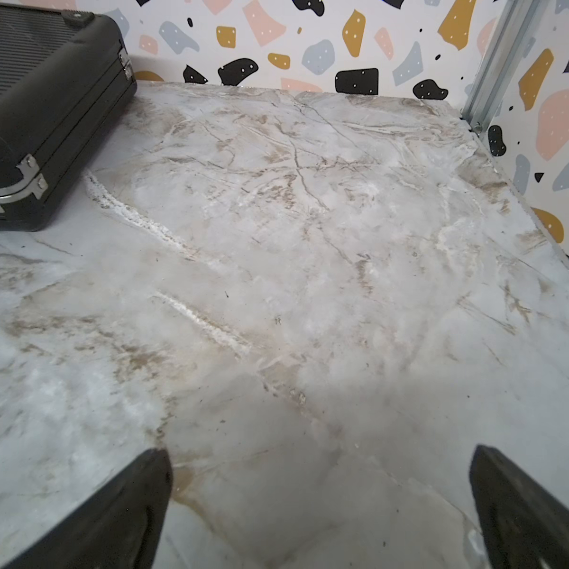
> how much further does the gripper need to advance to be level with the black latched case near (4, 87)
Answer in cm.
15.8cm.
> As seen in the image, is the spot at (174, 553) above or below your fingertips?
Below.
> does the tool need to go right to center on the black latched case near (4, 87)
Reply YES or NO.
NO
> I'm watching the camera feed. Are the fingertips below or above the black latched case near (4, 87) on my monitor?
Below.
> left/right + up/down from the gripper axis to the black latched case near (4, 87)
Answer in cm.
19.5cm left and 10.0cm up.
